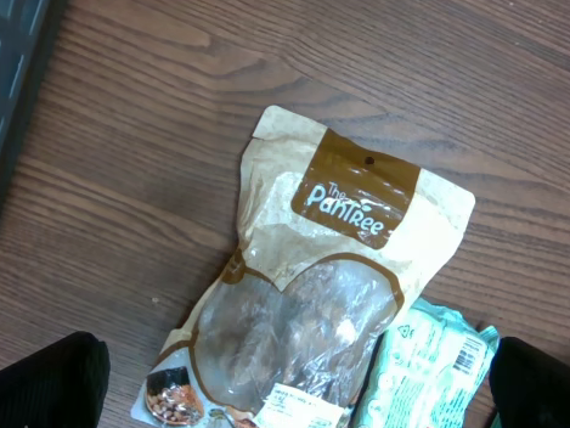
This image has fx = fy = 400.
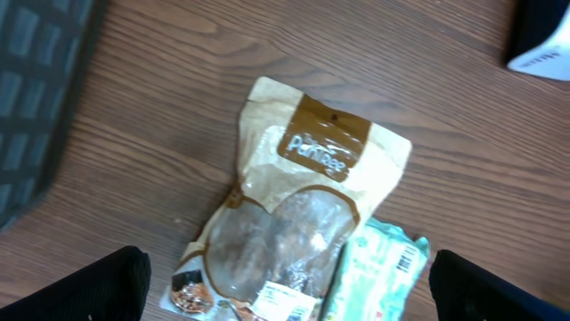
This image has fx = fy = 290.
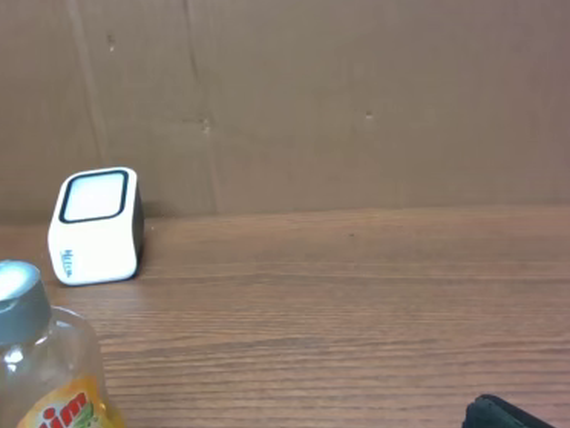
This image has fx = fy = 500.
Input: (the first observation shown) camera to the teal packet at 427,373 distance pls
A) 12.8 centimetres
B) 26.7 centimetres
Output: B
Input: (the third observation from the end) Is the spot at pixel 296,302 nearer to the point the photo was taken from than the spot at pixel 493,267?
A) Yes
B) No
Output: A
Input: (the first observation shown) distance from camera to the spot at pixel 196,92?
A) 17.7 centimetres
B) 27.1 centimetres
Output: B
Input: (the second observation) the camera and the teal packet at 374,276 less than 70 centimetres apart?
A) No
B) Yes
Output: B
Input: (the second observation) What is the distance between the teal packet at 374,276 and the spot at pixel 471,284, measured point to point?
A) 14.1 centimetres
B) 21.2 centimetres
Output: B
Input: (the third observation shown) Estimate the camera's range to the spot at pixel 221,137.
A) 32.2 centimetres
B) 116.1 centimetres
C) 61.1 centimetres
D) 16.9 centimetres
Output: C
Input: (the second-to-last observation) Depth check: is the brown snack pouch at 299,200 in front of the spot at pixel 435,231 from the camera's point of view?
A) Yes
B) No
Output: A
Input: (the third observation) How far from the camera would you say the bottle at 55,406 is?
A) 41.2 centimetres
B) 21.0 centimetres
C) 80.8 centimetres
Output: B
